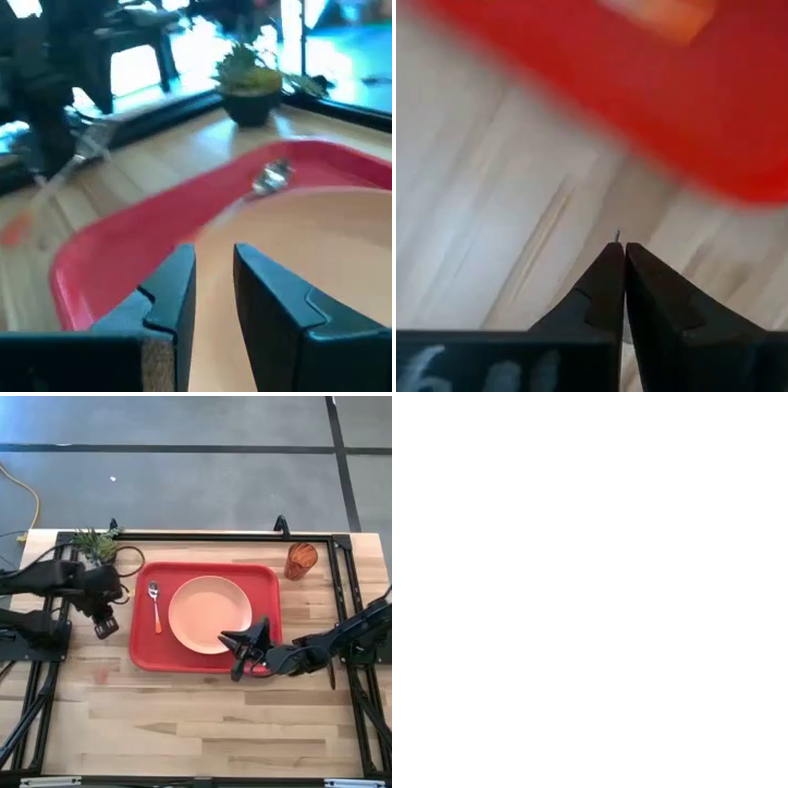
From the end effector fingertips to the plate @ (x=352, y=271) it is 22.0 cm.
